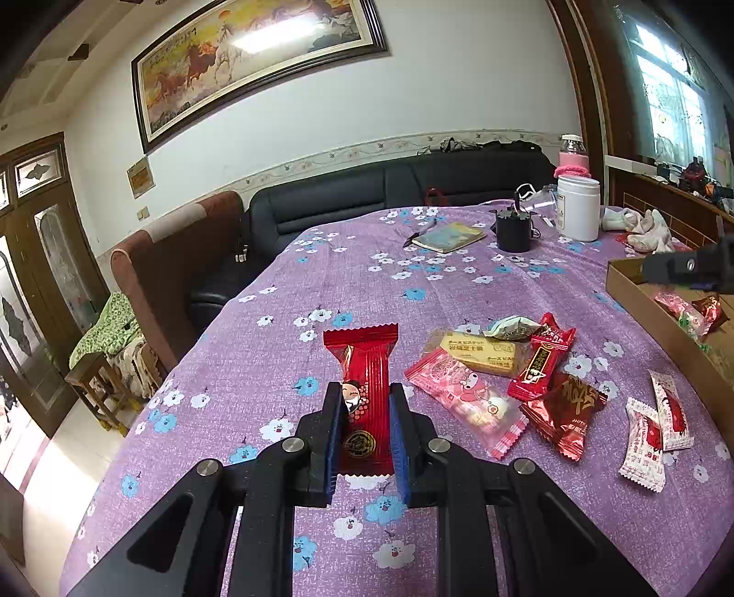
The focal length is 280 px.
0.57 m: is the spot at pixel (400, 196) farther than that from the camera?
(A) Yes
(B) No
(A)

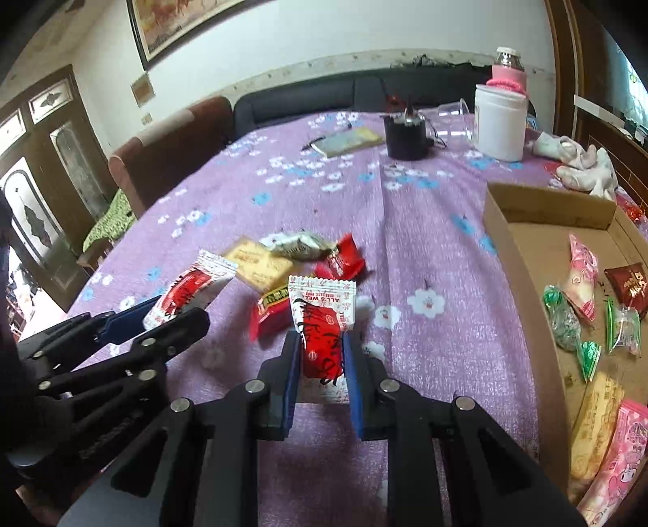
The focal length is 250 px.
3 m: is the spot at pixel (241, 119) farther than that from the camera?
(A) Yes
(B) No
(B)

